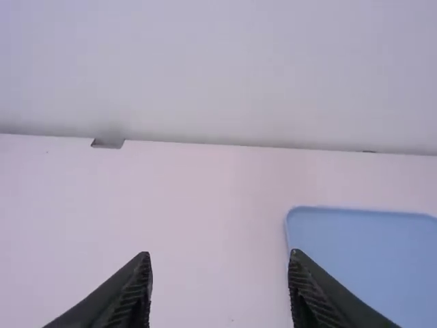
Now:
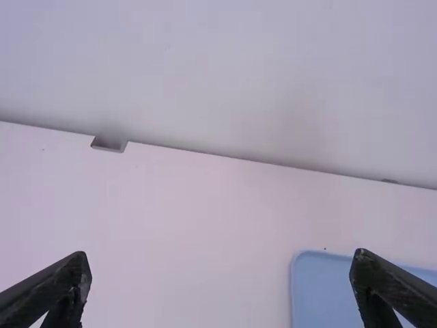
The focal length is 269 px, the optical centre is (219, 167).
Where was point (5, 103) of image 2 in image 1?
[12, 117]
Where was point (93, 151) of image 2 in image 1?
[94, 148]
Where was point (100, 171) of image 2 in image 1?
[100, 162]
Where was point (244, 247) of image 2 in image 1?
[239, 210]
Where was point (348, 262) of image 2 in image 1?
[340, 214]
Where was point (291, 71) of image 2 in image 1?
[260, 52]
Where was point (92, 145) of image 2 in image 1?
[92, 145]
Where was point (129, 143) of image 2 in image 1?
[126, 141]
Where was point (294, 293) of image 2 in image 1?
[291, 242]
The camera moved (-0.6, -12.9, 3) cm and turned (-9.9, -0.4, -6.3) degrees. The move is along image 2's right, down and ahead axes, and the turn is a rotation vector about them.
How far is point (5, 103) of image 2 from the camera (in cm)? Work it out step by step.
Match in image 1: (12, 117)
Lens distortion: small
Corrected for the turn = (12, 117) rotated by (9.9, 0.4, 6.3) degrees = (13, 43)
Shift in y = 43 - 103 = -60 px
Pixels from centre = 43 - 167 = -124 px
Depth = (focal length * move down - pixels from centre * move ahead) / shift = (269 * (-12.9) - (-124) * 3) / (-60) = (-3470.1 - (-372)) / (-60) = -3098.1 / (-60) = 51.6 cm
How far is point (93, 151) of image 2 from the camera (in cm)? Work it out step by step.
Match in image 1: (94, 148)
Lens distortion: small
Corrected for the turn = (94, 148) rotated by (9.9, 0.4, 6.3) degrees = (98, 86)
Shift in y = 86 - 151 = -65 px
Pixels from centre = 86 - 167 = -81 px
Depth = (focal length * move down - pixels from centre * move ahead) / shift = (269 * (-12.9) - (-81) * 3) / (-65) = (-3470.1 - (-243)) / (-65) = -3227.1 / (-65) = 49.6 cm
